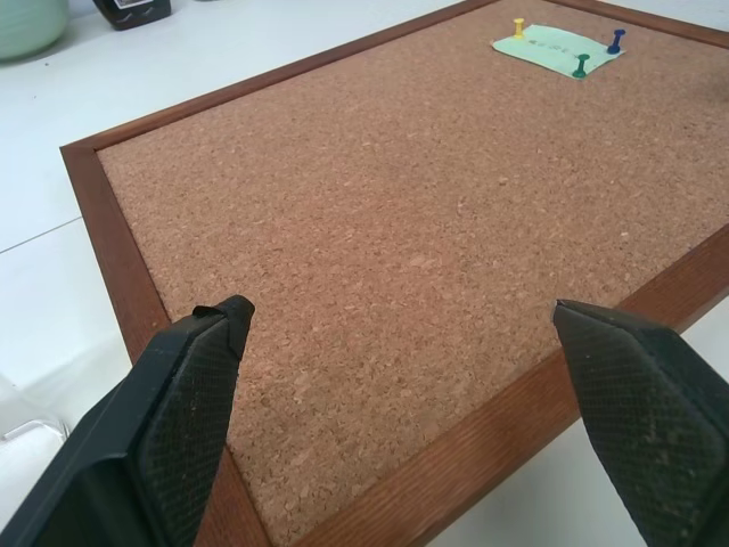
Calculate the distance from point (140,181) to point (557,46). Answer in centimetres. 28 cm.
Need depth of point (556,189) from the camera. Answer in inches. 8 in.
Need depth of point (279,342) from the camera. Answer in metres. 0.16 m.
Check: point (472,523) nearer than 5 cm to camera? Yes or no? No.
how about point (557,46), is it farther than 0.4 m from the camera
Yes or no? No.
